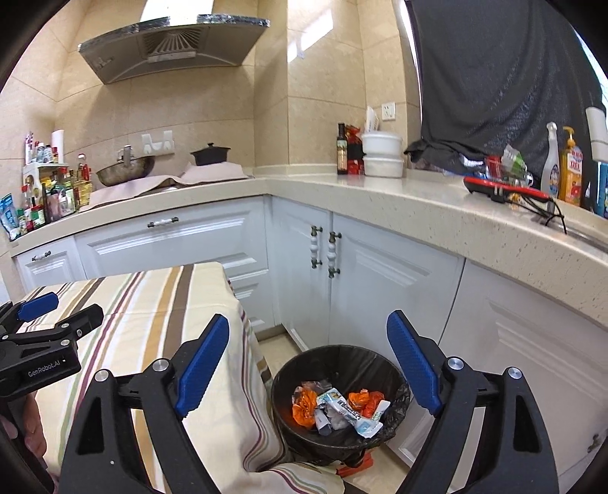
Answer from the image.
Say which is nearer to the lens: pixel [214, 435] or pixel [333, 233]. Pixel [214, 435].
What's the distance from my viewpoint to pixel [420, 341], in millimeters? Approx. 88 millimeters.
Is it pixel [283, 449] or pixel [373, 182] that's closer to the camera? Pixel [283, 449].
